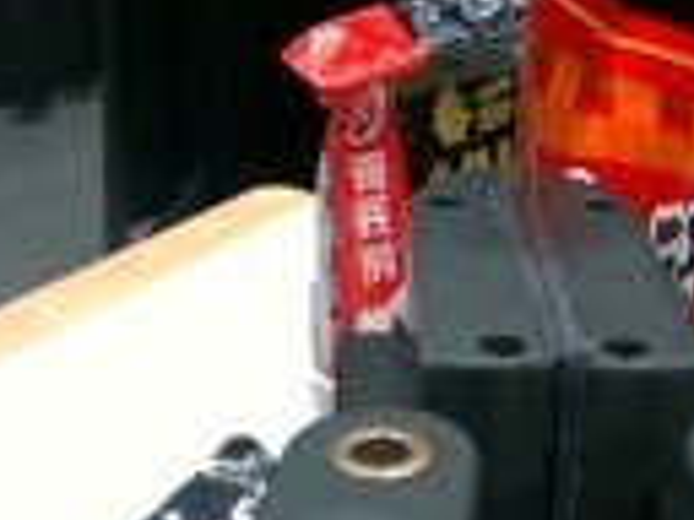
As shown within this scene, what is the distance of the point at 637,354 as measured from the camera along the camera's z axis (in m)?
0.085

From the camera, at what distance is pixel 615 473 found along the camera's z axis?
8.3 cm

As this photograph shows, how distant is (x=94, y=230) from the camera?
234.1 cm

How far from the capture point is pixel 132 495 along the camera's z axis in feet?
1.712

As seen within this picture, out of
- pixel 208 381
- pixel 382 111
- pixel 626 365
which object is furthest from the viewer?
pixel 208 381

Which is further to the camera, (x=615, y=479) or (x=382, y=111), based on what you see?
(x=382, y=111)

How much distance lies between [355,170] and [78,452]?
0.190 m

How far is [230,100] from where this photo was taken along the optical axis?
5.487 feet

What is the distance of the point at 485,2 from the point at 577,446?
43.8 centimetres

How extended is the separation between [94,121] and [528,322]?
2.904m

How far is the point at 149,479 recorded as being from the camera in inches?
20.99

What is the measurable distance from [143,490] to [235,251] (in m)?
0.258

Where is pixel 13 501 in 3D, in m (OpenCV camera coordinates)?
(-0.144, 0.105, 0.518)

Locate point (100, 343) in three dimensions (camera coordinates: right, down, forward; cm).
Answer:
(-13.1, 4.6, 64.4)

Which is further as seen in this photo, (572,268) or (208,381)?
(208,381)

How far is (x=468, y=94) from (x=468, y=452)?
1.489ft

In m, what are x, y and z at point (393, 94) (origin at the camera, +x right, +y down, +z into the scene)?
(0.020, -0.067, 0.487)

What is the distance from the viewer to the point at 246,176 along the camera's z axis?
5.681ft

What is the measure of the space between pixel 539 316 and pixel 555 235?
17 mm

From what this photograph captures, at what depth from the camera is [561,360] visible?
0.277ft

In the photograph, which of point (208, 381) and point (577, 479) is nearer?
point (577, 479)

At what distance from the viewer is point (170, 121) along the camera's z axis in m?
1.769

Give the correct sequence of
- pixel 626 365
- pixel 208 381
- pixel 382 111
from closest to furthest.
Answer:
pixel 626 365, pixel 382 111, pixel 208 381
